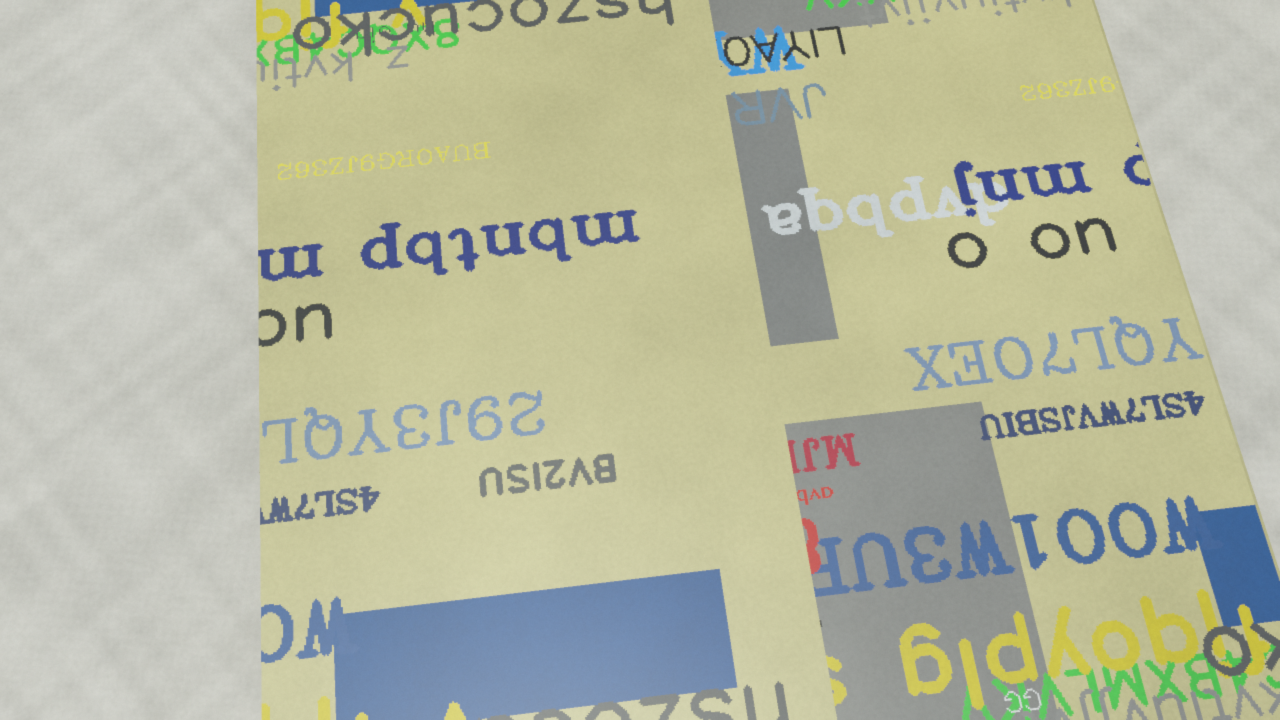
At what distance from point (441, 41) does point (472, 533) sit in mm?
105

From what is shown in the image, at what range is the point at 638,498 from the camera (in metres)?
0.253

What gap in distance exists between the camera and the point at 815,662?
0.240 m

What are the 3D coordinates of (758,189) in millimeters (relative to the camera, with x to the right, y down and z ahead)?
(23, -33, 280)

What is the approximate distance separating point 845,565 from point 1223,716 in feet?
0.211

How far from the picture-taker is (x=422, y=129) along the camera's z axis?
287 mm

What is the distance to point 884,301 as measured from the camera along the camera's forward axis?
269 mm

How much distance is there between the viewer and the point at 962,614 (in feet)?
0.799

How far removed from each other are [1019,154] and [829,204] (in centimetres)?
3.9

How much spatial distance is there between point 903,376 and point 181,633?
0.137 m

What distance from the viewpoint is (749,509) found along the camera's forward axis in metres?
0.252

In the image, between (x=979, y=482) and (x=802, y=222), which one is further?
(x=802, y=222)

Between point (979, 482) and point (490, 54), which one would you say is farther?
point (490, 54)

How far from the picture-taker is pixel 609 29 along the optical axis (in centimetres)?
29.7

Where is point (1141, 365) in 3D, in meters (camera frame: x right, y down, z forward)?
(0.090, 0.001, 0.263)

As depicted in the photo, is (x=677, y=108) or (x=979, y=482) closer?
(x=979, y=482)

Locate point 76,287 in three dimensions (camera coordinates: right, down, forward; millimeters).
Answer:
(-113, -14, 293)

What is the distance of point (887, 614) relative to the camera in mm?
244

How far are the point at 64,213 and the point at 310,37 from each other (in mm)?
62

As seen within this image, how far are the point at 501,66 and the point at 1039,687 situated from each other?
155mm

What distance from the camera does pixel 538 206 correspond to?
27.9 centimetres
